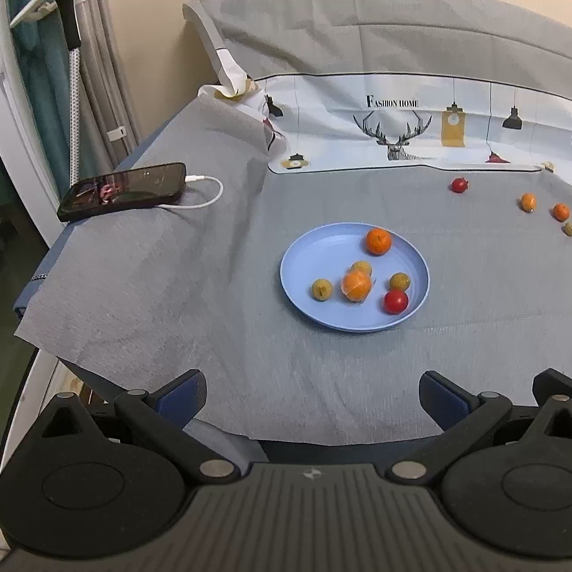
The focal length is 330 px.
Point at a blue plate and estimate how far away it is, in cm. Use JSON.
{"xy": [325, 251], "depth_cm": 47.2}
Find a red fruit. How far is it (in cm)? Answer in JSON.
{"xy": [460, 185], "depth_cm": 57.4}
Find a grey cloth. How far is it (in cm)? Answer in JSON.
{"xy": [149, 295], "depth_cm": 26.9}
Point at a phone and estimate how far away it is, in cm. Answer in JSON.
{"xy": [154, 185], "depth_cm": 32.4}
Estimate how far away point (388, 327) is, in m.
0.37
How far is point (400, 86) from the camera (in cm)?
61.8
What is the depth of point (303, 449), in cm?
31.0
